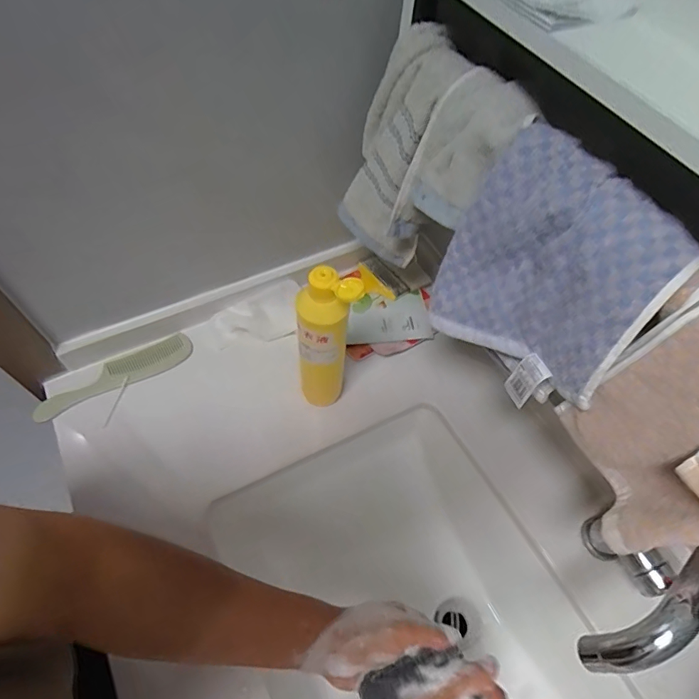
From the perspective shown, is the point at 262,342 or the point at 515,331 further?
the point at 262,342

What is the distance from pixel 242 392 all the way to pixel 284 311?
0.13 m

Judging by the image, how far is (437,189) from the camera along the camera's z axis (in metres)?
0.42

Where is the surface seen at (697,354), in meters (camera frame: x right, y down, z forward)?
(0.222, 0.004, 0.288)

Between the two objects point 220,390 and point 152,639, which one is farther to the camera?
point 220,390

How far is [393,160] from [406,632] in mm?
451

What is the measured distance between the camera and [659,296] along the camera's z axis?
298 millimetres

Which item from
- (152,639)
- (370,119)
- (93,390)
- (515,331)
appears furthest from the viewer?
(93,390)

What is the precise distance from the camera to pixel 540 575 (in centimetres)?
59.2

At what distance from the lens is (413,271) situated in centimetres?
69.5

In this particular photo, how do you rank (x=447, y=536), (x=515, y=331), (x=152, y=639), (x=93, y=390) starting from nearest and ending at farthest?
1. (x=152, y=639)
2. (x=515, y=331)
3. (x=93, y=390)
4. (x=447, y=536)

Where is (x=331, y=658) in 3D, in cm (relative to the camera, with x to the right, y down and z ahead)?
(-1.6, 25.7, 36.2)

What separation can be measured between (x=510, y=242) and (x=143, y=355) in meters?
0.50

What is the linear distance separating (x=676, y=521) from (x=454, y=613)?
41.5 centimetres

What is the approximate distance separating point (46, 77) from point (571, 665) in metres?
0.78

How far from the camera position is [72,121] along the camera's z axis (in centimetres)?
35.5

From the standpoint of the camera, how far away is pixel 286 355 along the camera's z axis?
65.4 centimetres

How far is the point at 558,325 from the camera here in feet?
1.20

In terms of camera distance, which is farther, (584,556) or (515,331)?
(584,556)

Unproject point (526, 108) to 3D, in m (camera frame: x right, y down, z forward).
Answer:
(0.140, -0.191, 0.367)

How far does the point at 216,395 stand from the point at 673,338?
0.54m

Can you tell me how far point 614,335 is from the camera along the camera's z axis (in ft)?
1.05

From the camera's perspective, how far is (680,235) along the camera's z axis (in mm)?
303
